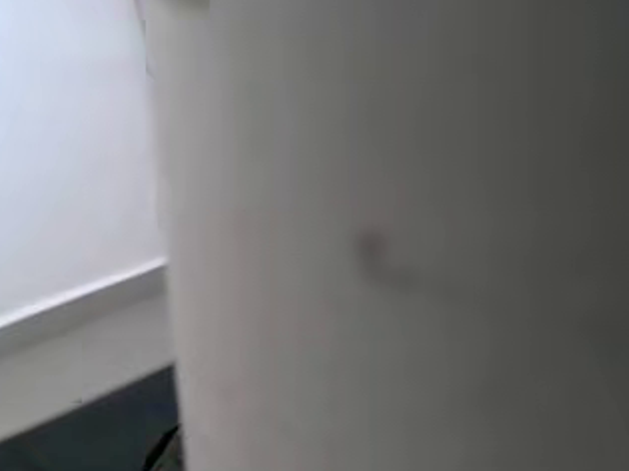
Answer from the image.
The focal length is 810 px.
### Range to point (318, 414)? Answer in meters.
0.048 m

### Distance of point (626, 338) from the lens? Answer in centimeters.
4.3 cm

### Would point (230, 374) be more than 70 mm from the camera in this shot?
no

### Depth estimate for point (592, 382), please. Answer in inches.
1.7 in

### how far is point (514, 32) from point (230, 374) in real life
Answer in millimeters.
26 mm

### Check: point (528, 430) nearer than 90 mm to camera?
yes

